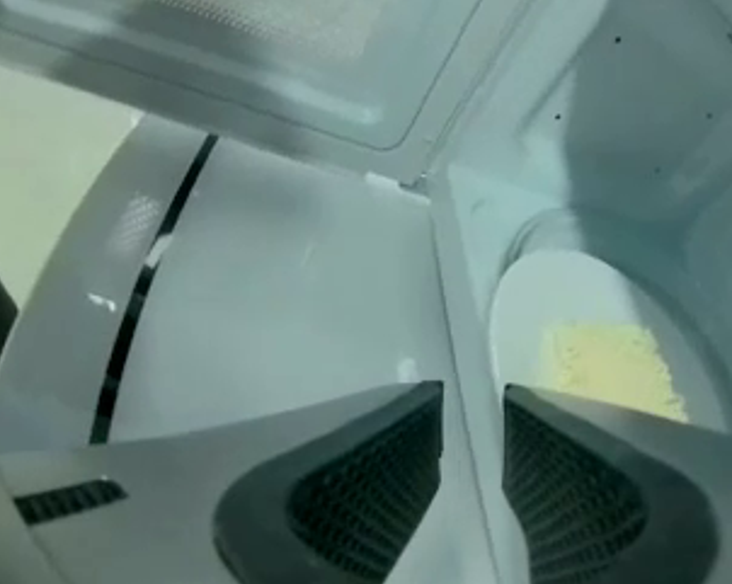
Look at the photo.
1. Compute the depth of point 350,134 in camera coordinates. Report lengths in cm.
Around 21.1 cm.
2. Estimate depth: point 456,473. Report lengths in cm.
Around 15.8 cm.
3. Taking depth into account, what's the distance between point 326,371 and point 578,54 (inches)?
Around 8.1 in.
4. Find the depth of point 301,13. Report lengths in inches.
Around 6.3 in.
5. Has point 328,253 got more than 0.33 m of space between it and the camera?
No.
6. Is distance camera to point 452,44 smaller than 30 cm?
Yes.
